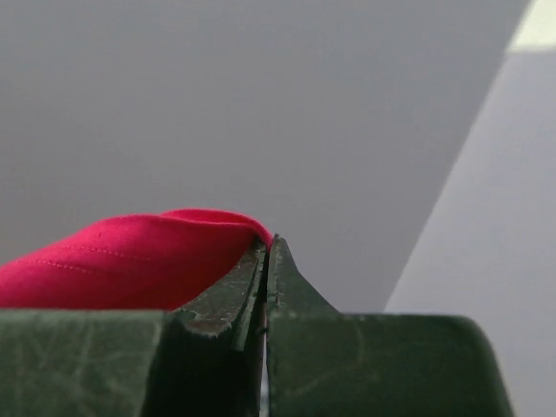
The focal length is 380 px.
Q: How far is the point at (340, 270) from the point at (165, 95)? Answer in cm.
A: Just about 42.5 centimeters.
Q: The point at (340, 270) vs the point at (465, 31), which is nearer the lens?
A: The point at (465, 31) is nearer the lens.
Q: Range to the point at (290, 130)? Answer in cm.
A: About 58.3 centimeters from the camera.
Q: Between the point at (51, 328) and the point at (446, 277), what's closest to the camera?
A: The point at (51, 328) is closer to the camera.
